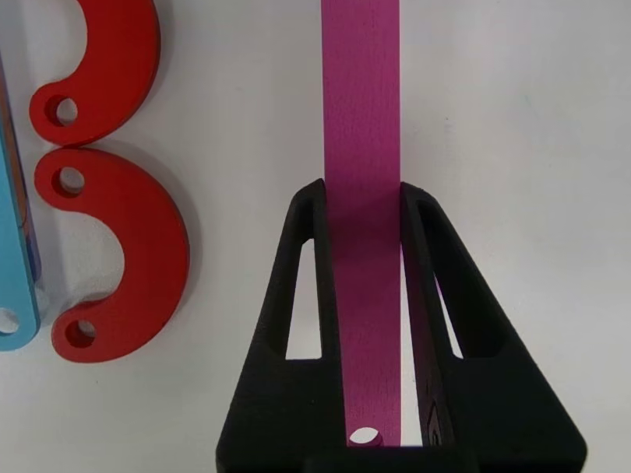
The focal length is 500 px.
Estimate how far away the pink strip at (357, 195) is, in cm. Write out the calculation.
Actual size ≈ 1.8 cm
Edge pixels: (327, 196), (399, 195)
Apparent size = √((399 − 327)² + (196 − 195)²) = 72 px
Distance from the camera = focal length × actual size ÷ apparent size = 500 × 1.8 ÷ 72 = 12.5 cm
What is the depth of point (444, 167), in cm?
18.0
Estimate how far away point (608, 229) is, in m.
0.192
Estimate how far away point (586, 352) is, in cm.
20.0
